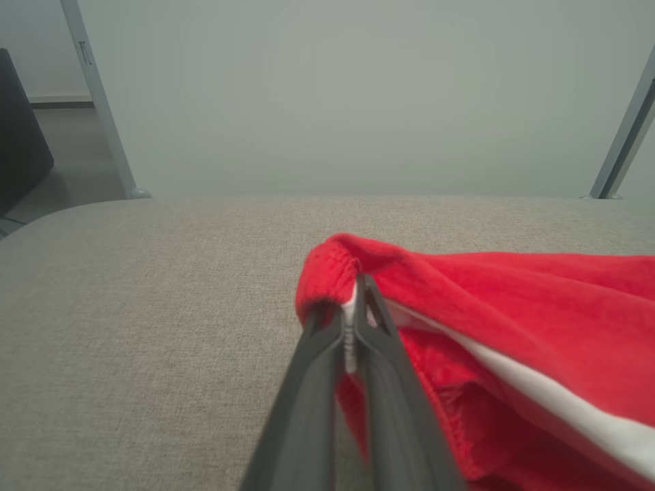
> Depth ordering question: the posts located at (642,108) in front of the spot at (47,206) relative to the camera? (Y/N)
Y
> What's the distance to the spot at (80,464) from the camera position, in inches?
5.7 in
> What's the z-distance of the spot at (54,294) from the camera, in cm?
24.3 cm
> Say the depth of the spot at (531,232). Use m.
0.288 m
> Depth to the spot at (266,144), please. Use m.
0.625 m
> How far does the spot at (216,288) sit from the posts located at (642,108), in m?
0.788 m
